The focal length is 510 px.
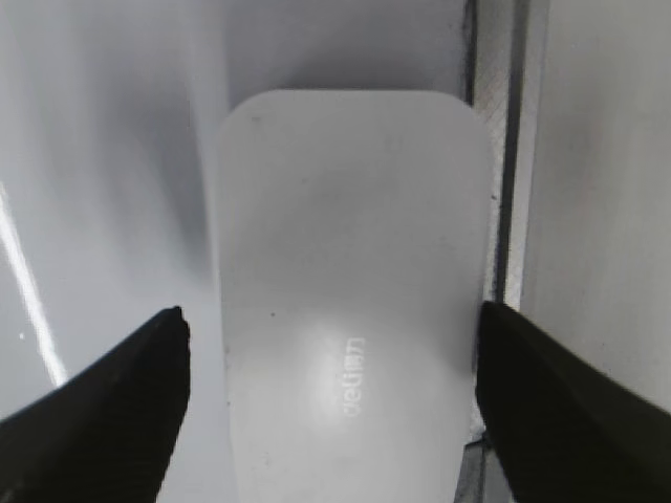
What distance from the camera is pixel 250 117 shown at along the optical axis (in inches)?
4.64

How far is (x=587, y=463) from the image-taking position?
0.074 m

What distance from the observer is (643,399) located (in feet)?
0.265

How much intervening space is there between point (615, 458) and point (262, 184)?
8.6 centimetres

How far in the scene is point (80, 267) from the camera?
159mm

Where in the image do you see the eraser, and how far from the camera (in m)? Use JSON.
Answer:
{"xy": [347, 230], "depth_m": 0.122}

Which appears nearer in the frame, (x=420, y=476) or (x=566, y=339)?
(x=420, y=476)

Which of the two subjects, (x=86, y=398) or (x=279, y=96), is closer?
(x=86, y=398)

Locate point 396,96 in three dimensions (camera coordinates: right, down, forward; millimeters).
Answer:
(13, -31, 117)

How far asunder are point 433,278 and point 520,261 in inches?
1.94

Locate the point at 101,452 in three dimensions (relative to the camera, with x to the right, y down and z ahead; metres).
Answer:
(-0.035, 0.033, 0.077)

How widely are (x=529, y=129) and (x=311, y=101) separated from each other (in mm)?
67

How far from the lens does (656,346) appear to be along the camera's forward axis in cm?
18.2

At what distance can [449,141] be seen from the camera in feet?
0.391

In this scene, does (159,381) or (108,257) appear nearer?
(159,381)

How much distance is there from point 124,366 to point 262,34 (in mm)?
91

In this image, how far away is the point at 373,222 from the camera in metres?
0.122

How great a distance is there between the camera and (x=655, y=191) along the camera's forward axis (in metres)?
0.161
